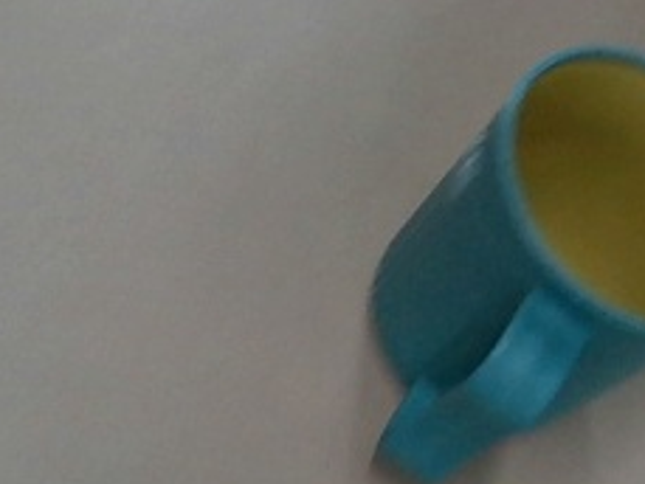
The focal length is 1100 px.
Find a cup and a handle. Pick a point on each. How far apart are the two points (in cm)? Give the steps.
Cup: pixel (598, 237), depth ≈ 32.3 cm
Handle: pixel (440, 429), depth ≈ 27.1 cm
Gap in the image plane ≈ 6.5 cm
Depth gap = 32.3 − 27.1 = 5.2 cm
Distance = √(gap in the image plane² + depth gap²) = √(6.5² + 5.2²) = 8.3 cm
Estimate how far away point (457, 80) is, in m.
0.384
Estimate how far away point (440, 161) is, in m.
0.363
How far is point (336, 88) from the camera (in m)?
0.361
